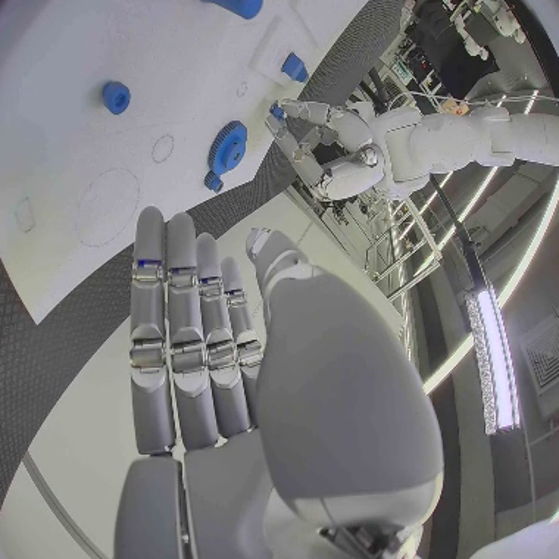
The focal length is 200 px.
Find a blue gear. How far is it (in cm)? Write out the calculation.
Location: (227, 147)
Edges: (216, 174), (241, 124)
Span in the image = √((241 - 216)² + (174 - 124)²) = 56 px
True span ≈ 5.8 cm
Distance = focal length · true span / span in the image = 200 · 5.8 / 56 = 20.7 cm
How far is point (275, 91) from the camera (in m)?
0.203
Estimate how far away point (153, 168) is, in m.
0.139
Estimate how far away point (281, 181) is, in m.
0.594
